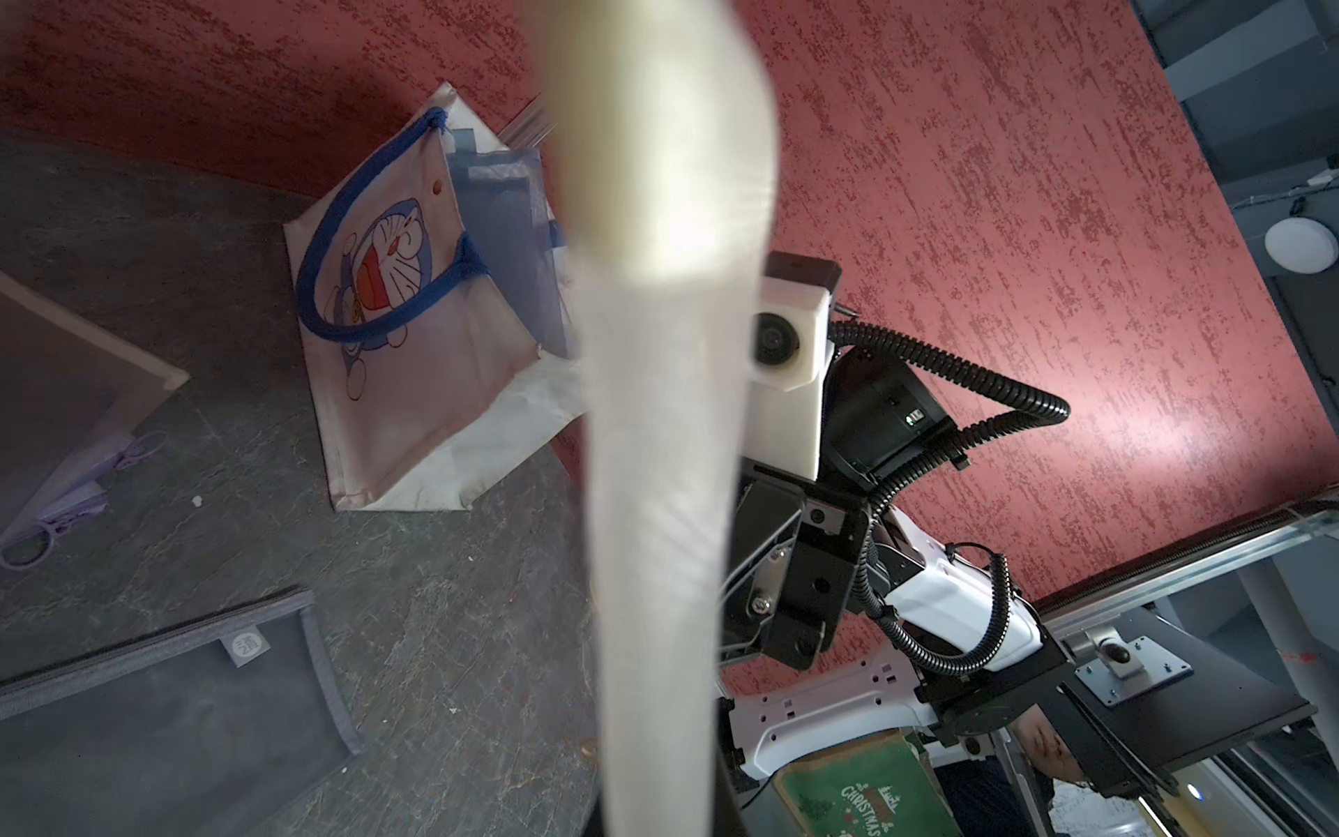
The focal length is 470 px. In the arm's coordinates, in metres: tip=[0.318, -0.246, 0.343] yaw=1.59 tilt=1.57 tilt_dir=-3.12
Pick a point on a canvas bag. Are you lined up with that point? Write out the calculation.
Canvas bag: at (420, 406)
Going straight down, the gripper lands: below the picture
Error right in the picture: about -0.052 m
Error up in the picture: about 0.292 m
Picture right, in the arm's axes = (cos(yaw), sin(yaw)) = (cos(1.59), sin(1.59)) = (-0.019, 1.000)
Picture up, in the arm's axes = (-sin(yaw), cos(yaw)) = (-1.000, -0.019)
Move = error right * picture right + error up * picture up = -0.052 * (-0.019, 1.000) + 0.292 * (-1.000, -0.019) = (-0.291, -0.058) m
Target = tip + move = (0.318, -0.246) + (-0.291, -0.058) = (0.027, -0.304) m
Length of the move = sqrt((-0.291)^2 + (-0.058)^2) = 0.297 m
Lined up (within 0.02 m)? 0.297 >= 0.02, so no
